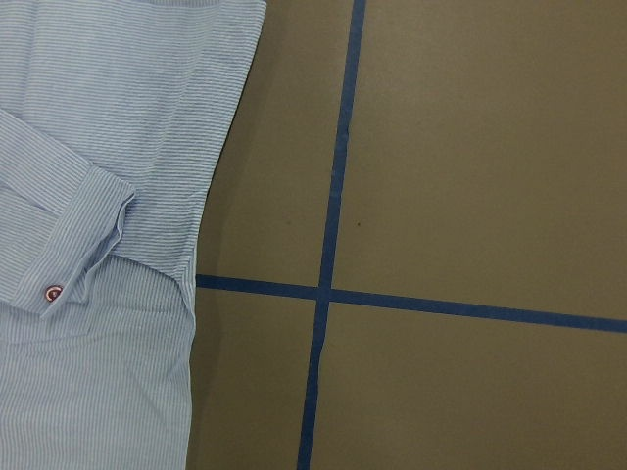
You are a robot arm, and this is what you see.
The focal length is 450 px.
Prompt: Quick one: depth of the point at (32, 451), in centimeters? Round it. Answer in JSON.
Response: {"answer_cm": 33}

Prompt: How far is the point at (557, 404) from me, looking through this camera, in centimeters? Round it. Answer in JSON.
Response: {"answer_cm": 35}

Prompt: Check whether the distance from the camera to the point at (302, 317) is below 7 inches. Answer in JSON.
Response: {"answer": false}

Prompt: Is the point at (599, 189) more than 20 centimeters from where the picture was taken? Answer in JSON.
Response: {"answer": true}

